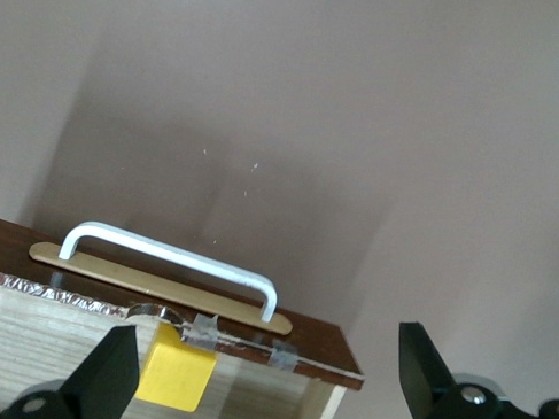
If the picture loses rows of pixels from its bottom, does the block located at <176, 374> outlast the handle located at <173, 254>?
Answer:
no
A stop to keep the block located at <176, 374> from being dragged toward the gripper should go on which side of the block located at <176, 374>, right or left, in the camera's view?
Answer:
right
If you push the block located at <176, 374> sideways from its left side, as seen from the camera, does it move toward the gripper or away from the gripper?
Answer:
toward the gripper
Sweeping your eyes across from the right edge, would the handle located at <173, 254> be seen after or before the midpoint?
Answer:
after
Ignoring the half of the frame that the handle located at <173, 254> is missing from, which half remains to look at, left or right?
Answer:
left
